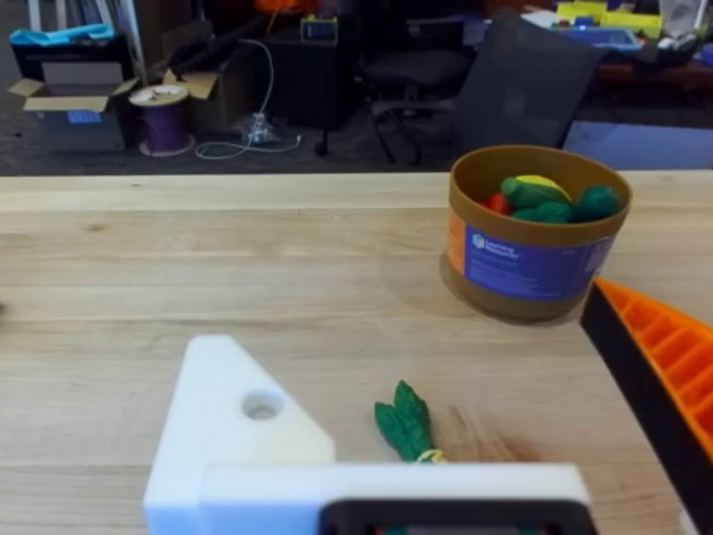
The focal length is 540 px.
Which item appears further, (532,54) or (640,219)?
(532,54)

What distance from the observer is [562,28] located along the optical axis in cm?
158.6

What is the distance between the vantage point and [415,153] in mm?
2849

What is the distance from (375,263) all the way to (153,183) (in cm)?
30.8

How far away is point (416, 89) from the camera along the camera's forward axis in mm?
2484

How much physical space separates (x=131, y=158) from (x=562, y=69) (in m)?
2.306

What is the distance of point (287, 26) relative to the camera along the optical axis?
11.530ft

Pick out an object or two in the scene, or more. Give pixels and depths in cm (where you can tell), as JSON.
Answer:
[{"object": "bucket", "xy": [536, 231], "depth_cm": 38.2}, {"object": "bare white holder", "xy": [239, 424]}, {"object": "green vegetable", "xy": [407, 424], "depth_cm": 34.3}]

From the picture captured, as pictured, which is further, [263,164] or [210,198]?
[263,164]

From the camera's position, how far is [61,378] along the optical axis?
387 millimetres

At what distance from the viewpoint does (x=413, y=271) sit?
19.71 inches

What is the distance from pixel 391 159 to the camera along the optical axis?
277.8 centimetres

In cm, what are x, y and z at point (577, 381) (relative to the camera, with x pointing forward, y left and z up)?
(39.4, -15.8, -8.1)

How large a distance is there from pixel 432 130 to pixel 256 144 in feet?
3.288

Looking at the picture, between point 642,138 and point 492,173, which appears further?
point 642,138

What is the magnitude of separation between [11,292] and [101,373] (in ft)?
0.501

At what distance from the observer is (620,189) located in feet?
1.427

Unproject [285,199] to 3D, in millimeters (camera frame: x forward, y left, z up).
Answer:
(612, 80, 77)
